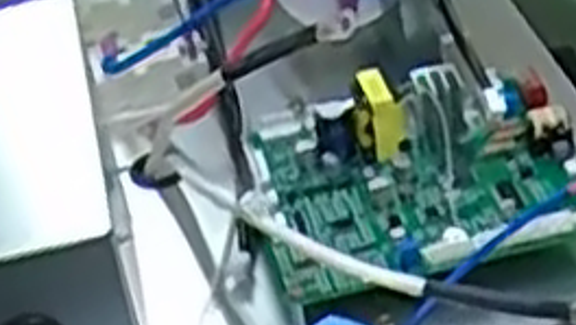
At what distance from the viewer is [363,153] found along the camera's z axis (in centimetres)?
64.5

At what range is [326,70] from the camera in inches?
29.62

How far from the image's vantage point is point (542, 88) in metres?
0.654

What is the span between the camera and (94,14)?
817 millimetres

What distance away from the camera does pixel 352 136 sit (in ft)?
2.109

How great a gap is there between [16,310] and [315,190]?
0.184 m

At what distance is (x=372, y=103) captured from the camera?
24.94 inches

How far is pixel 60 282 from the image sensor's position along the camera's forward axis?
49.2cm

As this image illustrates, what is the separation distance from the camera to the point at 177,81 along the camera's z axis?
0.760 m

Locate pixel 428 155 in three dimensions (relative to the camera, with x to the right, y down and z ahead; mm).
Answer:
(66, -3, 648)

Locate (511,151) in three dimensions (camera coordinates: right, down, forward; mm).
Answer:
(103, -5, 634)

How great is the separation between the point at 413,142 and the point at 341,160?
3.5cm

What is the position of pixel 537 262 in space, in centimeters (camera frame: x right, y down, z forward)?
(10.8, 4.3, 59.1)

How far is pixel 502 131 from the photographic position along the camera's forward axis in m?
0.643

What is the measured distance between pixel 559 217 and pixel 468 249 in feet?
0.136

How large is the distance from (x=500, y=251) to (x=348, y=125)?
10.5cm

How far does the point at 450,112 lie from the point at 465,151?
2.0cm

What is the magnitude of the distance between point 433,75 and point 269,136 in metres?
0.094
